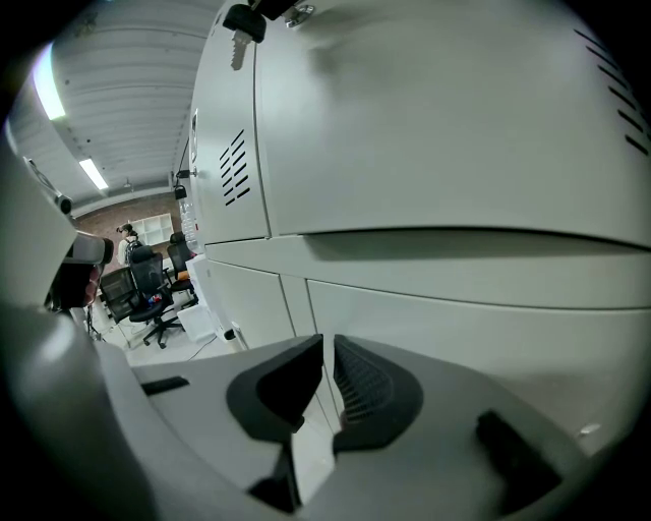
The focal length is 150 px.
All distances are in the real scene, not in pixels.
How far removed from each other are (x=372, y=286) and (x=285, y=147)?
85 millimetres

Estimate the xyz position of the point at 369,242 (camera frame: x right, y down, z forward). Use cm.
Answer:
(2.0, -0.8, 7.1)

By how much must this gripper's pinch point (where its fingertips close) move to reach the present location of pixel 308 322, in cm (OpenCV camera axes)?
(-0.8, -0.1, 1.5)

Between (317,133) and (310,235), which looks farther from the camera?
(310,235)

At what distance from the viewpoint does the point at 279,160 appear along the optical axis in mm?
72

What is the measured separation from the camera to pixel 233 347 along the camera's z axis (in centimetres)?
106.3

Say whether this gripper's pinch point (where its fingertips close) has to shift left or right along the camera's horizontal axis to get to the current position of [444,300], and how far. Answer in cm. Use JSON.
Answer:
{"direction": "right", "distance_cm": 5.8}

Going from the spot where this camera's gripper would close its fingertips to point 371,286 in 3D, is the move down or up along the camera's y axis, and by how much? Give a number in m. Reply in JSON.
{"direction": "up", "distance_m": 0.039}

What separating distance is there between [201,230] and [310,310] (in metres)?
0.298

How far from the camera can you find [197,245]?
1.084 meters

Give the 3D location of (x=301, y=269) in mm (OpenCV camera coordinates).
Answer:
(-18, 6, 106)

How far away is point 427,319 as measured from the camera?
0.207ft

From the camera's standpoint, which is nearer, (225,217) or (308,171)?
(308,171)

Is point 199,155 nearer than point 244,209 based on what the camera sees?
No

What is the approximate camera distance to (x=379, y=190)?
2.02 inches

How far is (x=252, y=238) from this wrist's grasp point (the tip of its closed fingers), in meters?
0.104

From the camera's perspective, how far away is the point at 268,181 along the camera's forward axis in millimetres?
101

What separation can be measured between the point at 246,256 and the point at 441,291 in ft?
0.553

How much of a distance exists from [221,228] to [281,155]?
0.164 m

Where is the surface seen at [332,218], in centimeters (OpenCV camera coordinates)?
(0.2, -1.8, 6.6)

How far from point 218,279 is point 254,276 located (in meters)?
0.182

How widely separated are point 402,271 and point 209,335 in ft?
6.274

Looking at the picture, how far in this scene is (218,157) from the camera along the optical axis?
0.462 ft

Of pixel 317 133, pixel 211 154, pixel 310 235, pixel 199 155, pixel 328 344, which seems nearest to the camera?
pixel 317 133

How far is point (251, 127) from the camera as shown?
9.5 centimetres

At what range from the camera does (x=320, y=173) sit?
2.43 inches

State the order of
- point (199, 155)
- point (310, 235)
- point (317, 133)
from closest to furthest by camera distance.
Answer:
point (317, 133), point (310, 235), point (199, 155)
